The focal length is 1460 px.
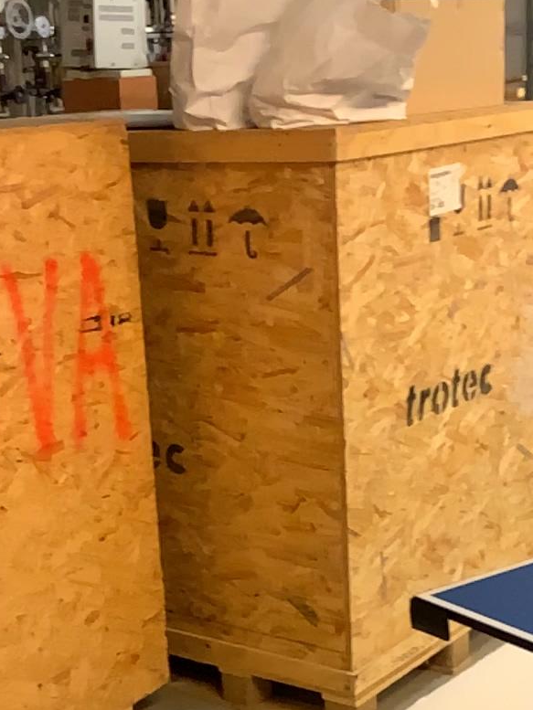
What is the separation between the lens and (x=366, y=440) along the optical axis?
10.8 feet

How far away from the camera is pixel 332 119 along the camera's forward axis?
10.2 ft

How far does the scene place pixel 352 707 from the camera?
336 centimetres

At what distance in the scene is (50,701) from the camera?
306 cm

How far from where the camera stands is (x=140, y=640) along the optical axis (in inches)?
131

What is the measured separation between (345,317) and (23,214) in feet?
2.43

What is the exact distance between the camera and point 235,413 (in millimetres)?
3358

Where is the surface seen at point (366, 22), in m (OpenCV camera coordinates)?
(0.21, -0.68, 3.09)

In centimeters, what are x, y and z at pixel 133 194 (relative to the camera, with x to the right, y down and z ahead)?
(-30, -36, 337)

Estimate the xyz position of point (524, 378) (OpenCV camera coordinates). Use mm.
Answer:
(678, 65, 3853)

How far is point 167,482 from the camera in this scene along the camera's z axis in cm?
356

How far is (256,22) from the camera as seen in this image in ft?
10.4

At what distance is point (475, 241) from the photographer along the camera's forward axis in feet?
11.7
